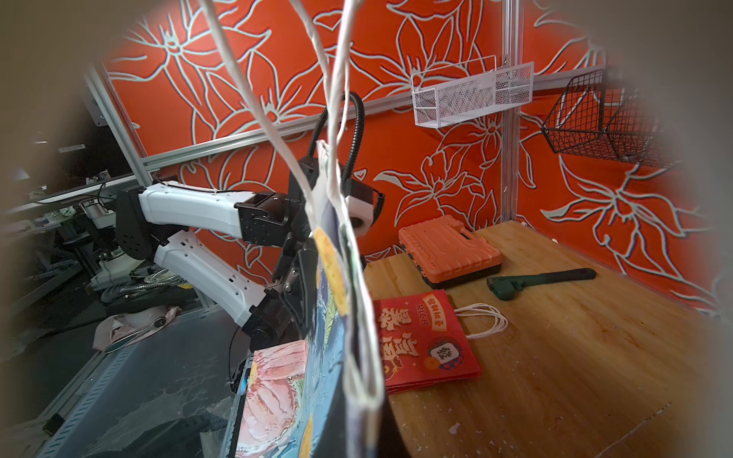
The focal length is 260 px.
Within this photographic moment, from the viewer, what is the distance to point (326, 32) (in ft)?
2.080

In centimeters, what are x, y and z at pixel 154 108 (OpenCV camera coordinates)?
(-49.5, -26.1, 62.1)

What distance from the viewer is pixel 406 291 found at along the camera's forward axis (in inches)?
26.02

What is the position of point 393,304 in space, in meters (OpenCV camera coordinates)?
(0.080, 0.177, 0.600)

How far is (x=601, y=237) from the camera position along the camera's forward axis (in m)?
0.619

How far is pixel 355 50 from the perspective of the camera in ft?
2.164

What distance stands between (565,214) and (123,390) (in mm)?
1157

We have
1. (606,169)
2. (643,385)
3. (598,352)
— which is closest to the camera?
(643,385)

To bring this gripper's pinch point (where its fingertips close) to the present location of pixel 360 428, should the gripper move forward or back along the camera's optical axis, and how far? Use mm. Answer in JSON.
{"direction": "back", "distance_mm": 33}

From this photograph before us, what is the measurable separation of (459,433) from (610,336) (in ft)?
1.052

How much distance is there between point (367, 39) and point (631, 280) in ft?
2.663

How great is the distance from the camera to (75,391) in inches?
23.38

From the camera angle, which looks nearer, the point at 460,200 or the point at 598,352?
the point at 598,352

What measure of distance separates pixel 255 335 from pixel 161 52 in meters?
0.630

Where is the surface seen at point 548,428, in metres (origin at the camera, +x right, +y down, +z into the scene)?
(0.262, 0.265, 0.354)

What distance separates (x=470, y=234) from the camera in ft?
2.446

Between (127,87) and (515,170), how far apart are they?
1.087 metres

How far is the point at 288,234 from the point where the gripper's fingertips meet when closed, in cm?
32.1

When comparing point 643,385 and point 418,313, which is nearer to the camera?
point 643,385

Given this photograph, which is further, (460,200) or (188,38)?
(460,200)

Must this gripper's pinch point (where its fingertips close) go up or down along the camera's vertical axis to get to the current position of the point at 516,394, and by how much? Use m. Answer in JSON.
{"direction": "down", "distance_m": 0.197}

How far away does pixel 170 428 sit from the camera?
47.0cm

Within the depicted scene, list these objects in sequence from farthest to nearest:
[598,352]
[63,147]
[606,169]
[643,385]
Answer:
[63,147] > [606,169] > [598,352] > [643,385]

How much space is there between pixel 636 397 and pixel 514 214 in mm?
601

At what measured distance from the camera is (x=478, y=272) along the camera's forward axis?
2.115ft

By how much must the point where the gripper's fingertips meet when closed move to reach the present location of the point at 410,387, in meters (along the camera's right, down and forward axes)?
(0.089, 0.210, 0.342)

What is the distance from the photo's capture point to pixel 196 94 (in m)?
0.627
